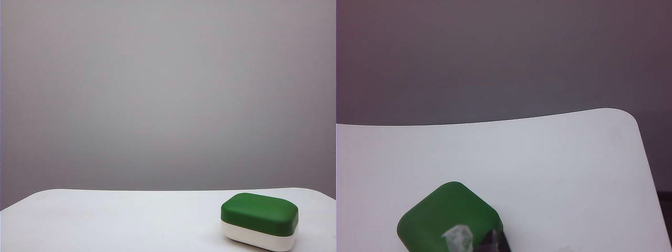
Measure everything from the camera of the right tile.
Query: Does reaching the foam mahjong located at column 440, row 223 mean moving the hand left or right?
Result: Left.
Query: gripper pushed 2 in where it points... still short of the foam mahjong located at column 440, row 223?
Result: Yes.
